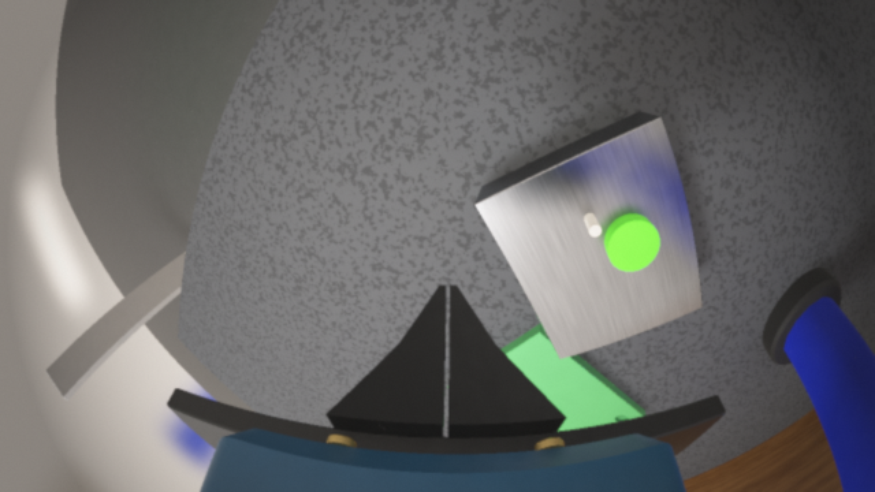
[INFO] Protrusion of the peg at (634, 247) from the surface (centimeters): 0.8
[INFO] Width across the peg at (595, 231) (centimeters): 0.5
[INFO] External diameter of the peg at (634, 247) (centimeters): 2.6
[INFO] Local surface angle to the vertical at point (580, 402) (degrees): 90
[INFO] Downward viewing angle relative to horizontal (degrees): 58
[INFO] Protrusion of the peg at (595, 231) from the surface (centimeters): 1.3
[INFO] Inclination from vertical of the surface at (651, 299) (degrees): 90
